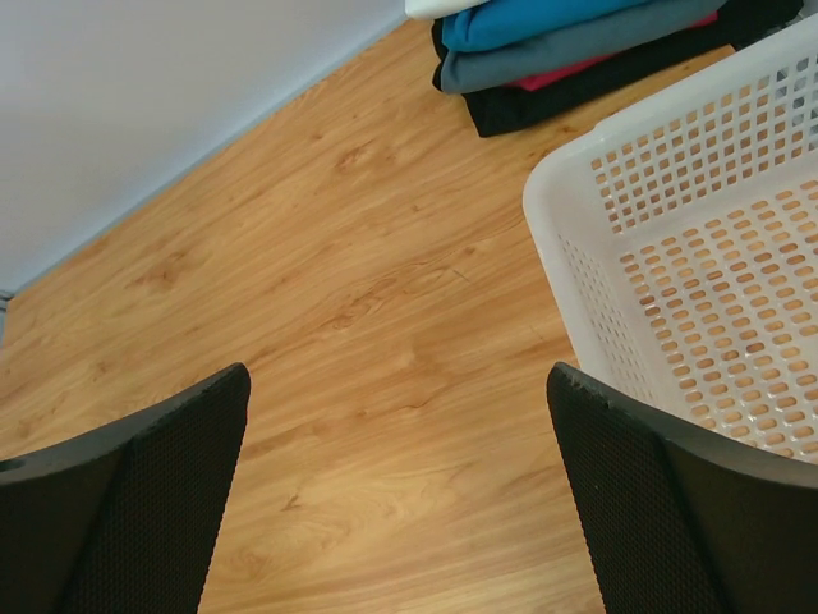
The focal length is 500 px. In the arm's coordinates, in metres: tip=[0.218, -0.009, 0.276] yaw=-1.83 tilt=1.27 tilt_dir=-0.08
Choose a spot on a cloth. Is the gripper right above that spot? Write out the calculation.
Cloth: at (615, 32)
Spot straight below the gripper: (575, 442)
Error right in the image ~ 0.079 m
Error up in the image ~ 0.299 m
Image right, in the arm's axes = (cos(yaw), sin(yaw)) = (cos(-1.83), sin(-1.83)) = (-0.256, -0.967)
Image up, in the arm's axes = (-sin(yaw), cos(yaw)) = (0.967, -0.256)
Move = error right * image right + error up * image up = 0.079 * (-0.256, -0.967) + 0.299 * (0.967, -0.256) = (0.269, -0.153) m
Target = tip + move = (0.218, -0.009) + (0.269, -0.153) = (0.487, -0.162) m
Distance to move = sqrt(0.269**2 + (-0.153)**2) = 0.309 m
Lined up (within 0.02 m)? 0.309 >= 0.02, so no
